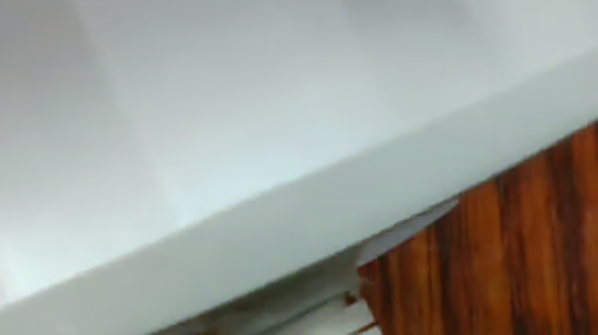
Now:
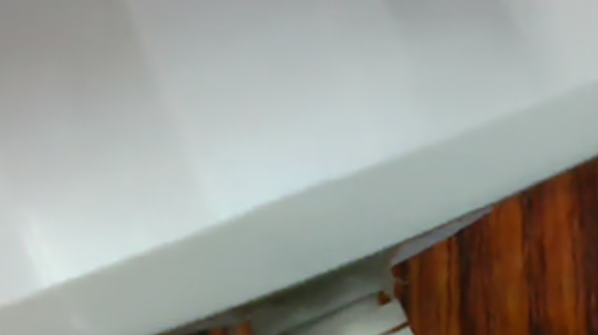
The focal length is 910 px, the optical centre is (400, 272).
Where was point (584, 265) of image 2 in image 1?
[564, 254]
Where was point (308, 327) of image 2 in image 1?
[273, 333]
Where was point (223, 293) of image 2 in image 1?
[182, 302]
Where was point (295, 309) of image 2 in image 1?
[260, 314]
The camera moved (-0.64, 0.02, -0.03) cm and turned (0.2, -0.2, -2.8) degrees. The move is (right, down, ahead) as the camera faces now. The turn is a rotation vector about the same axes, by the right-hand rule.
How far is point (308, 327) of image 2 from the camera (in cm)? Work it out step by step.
In image 1: (273, 333)
Lens distortion: small
Corrected for the turn = (273, 333) rotated by (-0.2, 0.2, 2.8) degrees = (273, 330)
Shift in x = 273 - 308 = -35 px
Pixels from centre = 273 - 400 = -127 px
Depth = (focal length * move right - pixels from centre * move ahead) / shift = (910 * (-0.64) - (-127) * (-0.03)) / (-35) = (-582.4 - 3.81) / (-35) = -586.21 / (-35) = 16.7 cm
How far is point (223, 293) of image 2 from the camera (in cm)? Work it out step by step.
In image 1: (182, 302)
Lens distortion: small
Corrected for the turn = (182, 302) rotated by (-0.2, 0.2, 2.8) degrees = (184, 295)
Shift in x = 184 - 223 = -39 px
Pixels from centre = 184 - 400 = -216 px
Depth = (focal length * move right - pixels from centre * move ahead) / shift = (910 * (-0.64) - (-216) * (-0.03)) / (-39) = (-582.4 - 6.48) / (-39) = -588.88 / (-39) = 15.1 cm
